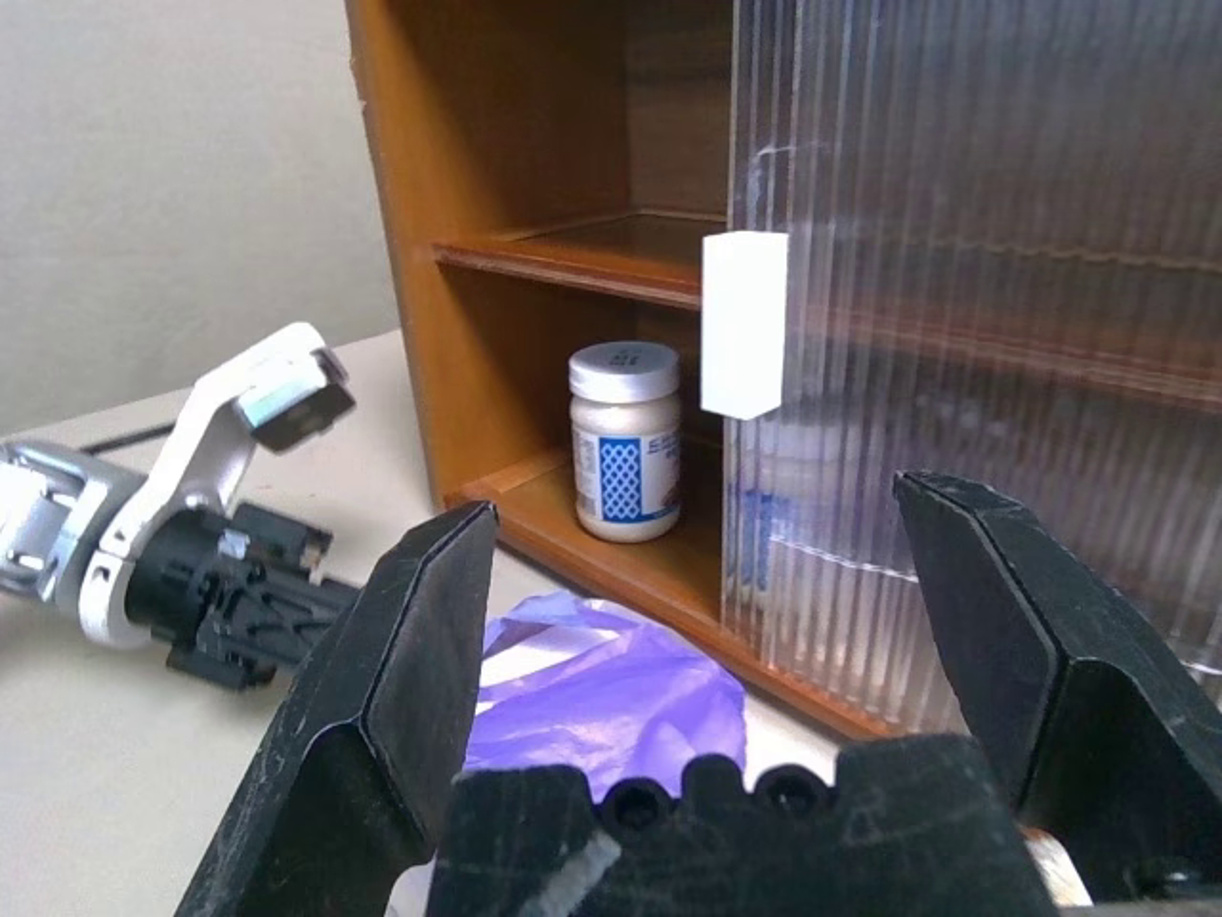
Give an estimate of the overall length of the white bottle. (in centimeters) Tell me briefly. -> End to end, the white bottle spans about 9.8 centimetres.
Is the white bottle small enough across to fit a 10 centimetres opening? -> yes
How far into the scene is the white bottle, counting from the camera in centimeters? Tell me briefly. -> Relative to the camera, the white bottle sits at a depth of 33.9 centimetres.
